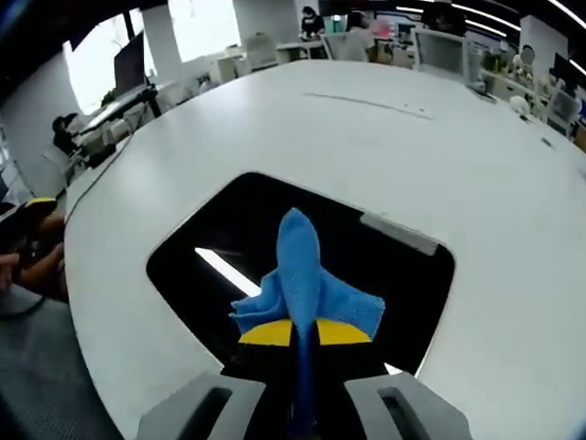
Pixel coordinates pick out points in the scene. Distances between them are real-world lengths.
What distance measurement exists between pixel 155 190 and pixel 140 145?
27.7 centimetres

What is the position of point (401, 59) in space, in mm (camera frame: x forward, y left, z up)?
(1809, -1199, 1779)

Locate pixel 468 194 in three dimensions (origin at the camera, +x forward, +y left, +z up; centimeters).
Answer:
(18.8, -19.1, 2.8)

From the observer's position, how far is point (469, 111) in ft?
1.182

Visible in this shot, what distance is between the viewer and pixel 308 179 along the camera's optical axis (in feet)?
0.760

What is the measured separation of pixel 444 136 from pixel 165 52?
534.6 centimetres

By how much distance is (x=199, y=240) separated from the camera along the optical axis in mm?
187

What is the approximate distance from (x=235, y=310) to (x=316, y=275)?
55mm

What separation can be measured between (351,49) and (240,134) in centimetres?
187.4

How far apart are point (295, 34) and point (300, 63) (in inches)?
223.01

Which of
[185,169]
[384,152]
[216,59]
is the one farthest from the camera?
[216,59]

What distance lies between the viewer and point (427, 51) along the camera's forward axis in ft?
3.499

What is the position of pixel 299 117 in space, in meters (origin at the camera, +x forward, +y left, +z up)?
(0.356, -0.011, 0.176)

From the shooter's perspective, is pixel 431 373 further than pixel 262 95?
No

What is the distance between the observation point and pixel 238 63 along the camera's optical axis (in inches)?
133.49

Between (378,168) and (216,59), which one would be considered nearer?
(378,168)

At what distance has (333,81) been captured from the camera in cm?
53.9

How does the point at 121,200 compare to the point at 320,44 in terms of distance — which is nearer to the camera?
the point at 121,200

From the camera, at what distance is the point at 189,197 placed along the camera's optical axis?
242 mm

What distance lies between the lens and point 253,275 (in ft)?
0.516

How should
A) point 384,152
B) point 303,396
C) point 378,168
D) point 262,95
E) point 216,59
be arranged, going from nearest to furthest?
1. point 303,396
2. point 378,168
3. point 384,152
4. point 262,95
5. point 216,59

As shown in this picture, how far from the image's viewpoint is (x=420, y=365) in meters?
0.096

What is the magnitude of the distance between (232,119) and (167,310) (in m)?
0.372
